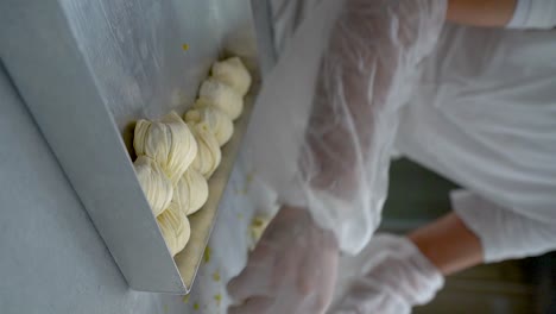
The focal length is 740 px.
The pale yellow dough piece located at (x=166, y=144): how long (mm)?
60 millimetres
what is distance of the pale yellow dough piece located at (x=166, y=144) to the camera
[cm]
65.1 centimetres
